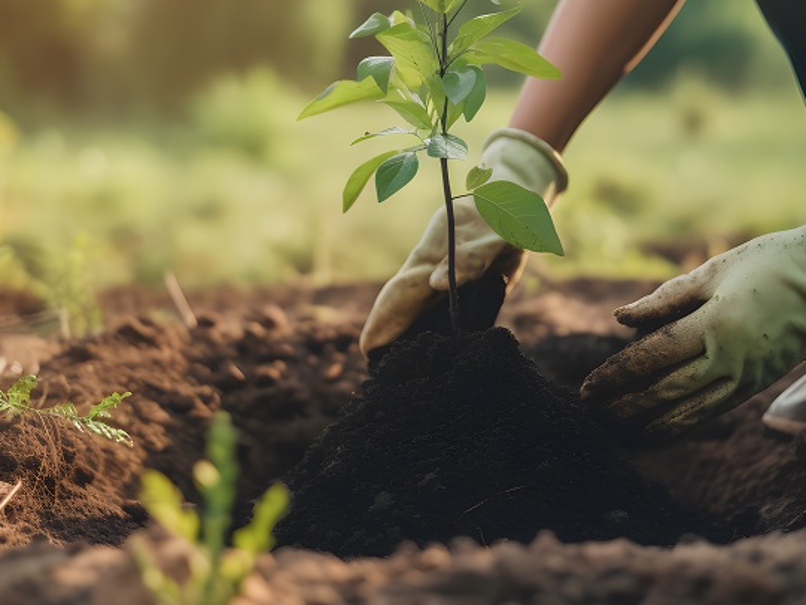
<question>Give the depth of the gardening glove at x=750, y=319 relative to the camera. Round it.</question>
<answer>Around 84 centimeters.</answer>
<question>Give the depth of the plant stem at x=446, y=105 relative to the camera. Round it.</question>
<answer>The depth is 79 centimeters.</answer>
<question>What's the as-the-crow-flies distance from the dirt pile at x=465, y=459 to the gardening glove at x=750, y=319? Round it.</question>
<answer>20 centimeters</answer>
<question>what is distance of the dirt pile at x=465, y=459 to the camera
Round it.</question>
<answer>Looks like 82 centimeters.</answer>
